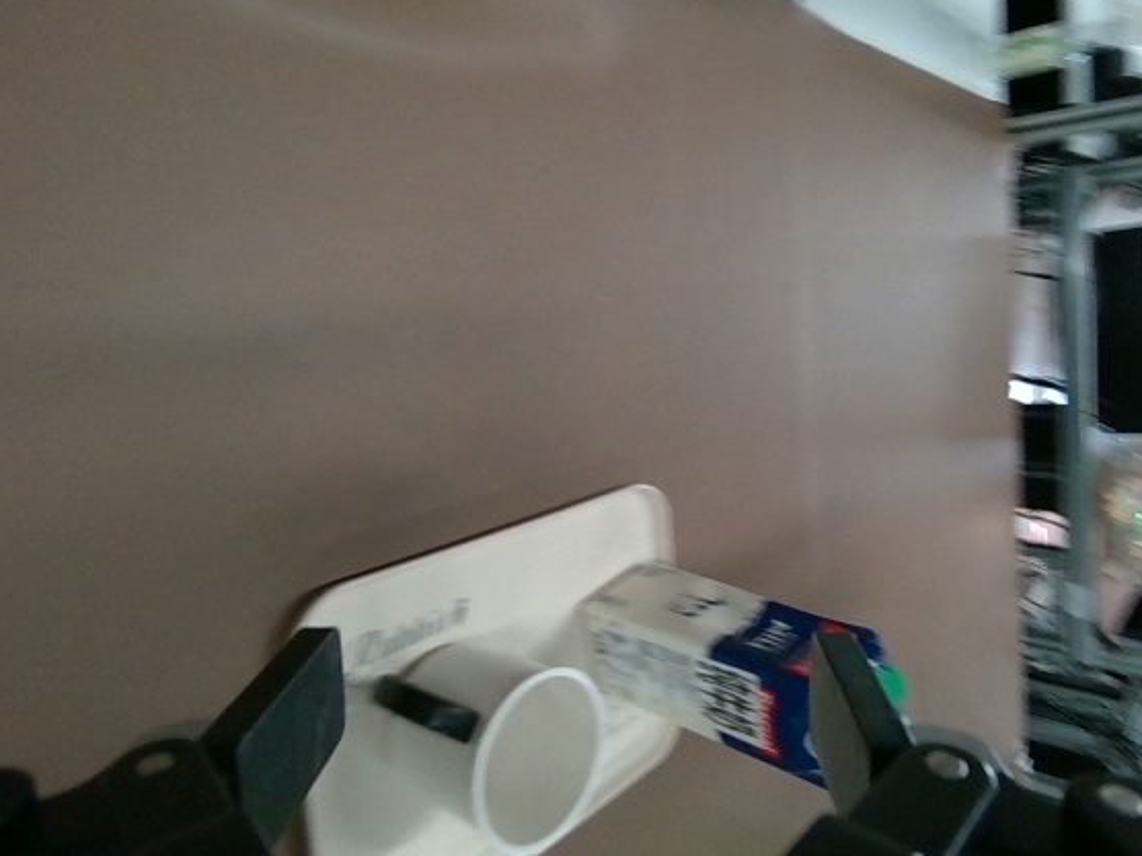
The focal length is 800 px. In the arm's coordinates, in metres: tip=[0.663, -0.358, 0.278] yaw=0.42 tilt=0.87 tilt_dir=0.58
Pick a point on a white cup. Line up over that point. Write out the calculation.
White cup: pixel (522, 774)
Spot straight below the gripper: (116, 534)
Offset right in the picture ~ 0.186 m
Offset up in the picture ~ -0.155 m
Picture right, in the arm's axes = (cos(yaw), sin(yaw)) = (cos(0.42), sin(0.42)) = (0.913, 0.408)
Picture up, in the arm's axes = (-sin(yaw), cos(yaw)) = (-0.408, 0.913)
Move = offset right * picture right + offset up * picture up = 0.186 * (0.913, 0.408) + (-0.155) * (-0.408, 0.913) = (0.233, -0.066) m
Target = tip + move = (0.663, -0.358) + (0.233, -0.066) = (0.896, -0.424) m
Distance to move = sqrt(0.233**2 + (-0.066)**2) = 0.242 m
Already lined up (within 0.02 m)? 0.242 >= 0.02, so no
